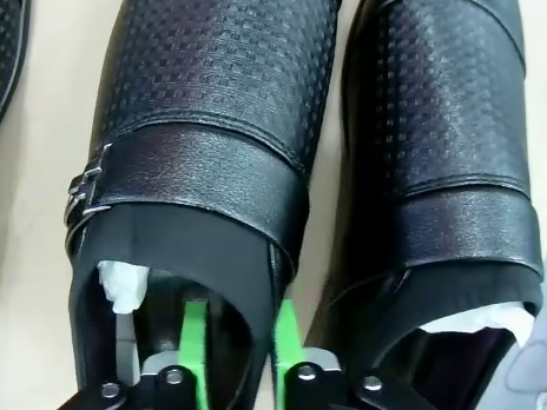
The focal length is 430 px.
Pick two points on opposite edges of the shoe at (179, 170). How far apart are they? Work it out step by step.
Real size ≈ 6.6 cm
Edge pixels: (91, 152), (307, 197)
Apparent size = √((307 - 91)² + (197 - 152)²) = 221 px
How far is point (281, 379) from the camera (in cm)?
10.1
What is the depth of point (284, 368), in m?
0.102
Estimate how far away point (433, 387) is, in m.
0.161
